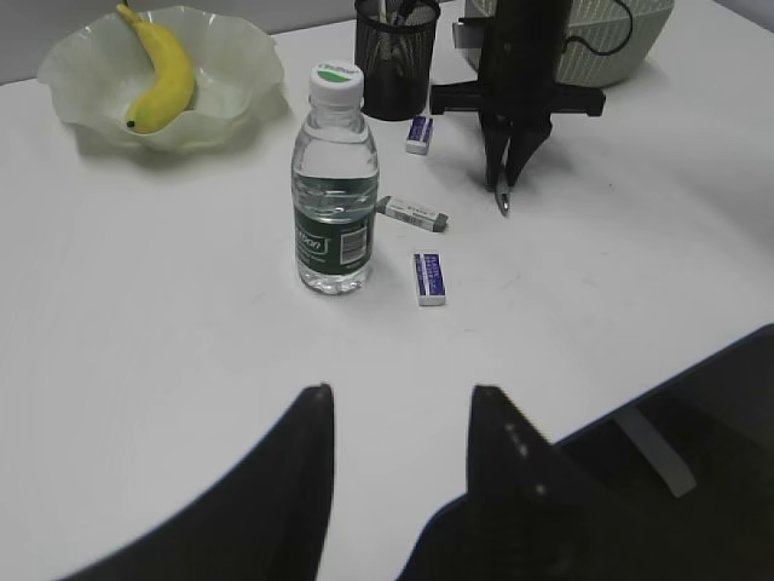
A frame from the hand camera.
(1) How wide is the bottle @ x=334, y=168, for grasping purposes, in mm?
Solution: Around 55 millimeters
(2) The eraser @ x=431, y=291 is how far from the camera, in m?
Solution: Around 0.45 meters
